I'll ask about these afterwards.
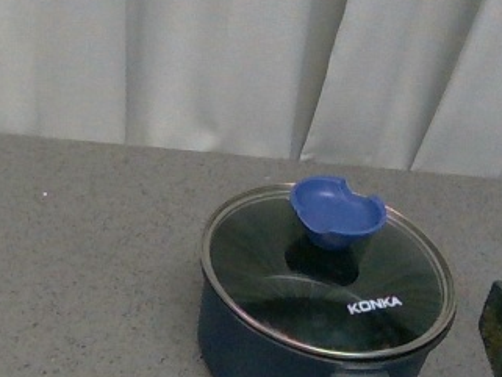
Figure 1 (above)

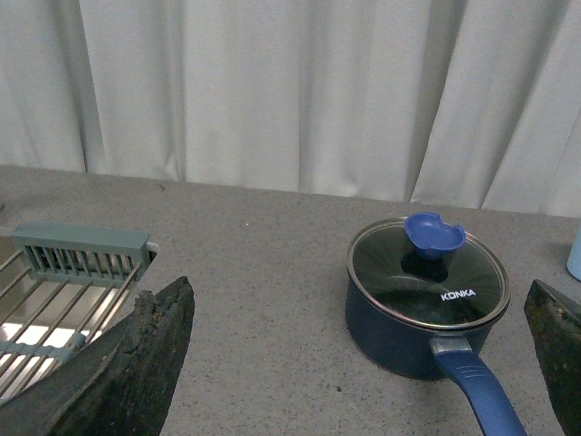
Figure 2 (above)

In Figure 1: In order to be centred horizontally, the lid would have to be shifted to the left.
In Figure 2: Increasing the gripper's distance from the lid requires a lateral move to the left.
